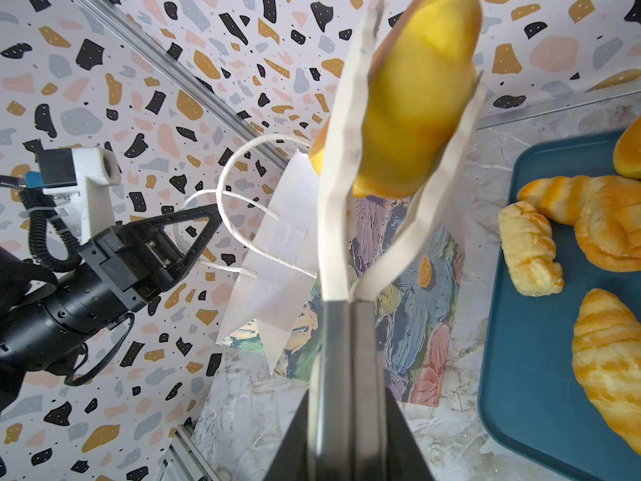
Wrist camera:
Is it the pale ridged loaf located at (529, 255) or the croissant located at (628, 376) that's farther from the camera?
pale ridged loaf
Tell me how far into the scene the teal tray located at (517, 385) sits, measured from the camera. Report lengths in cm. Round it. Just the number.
32
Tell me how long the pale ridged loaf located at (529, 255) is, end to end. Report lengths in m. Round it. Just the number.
0.11
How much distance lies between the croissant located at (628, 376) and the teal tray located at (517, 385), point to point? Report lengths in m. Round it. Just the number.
0.10
